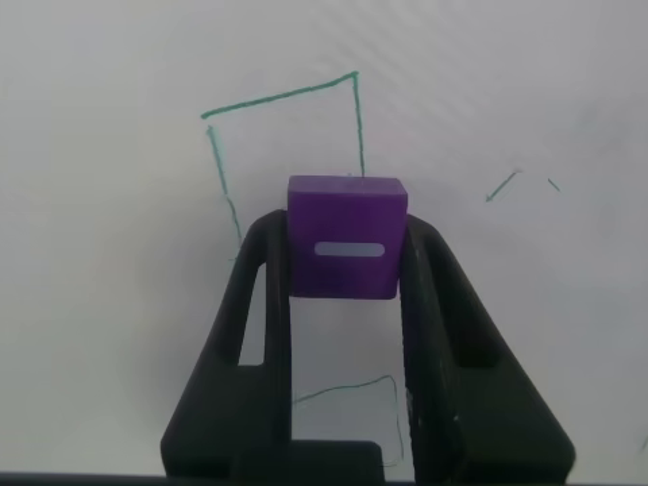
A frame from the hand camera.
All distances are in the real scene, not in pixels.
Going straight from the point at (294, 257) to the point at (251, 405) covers 0.05 metres.
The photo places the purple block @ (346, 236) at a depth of 0.11 metres.
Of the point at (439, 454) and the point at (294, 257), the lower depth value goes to the point at (439, 454).
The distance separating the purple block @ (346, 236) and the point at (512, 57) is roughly 0.07 metres.
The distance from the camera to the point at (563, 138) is 0.14 metres.
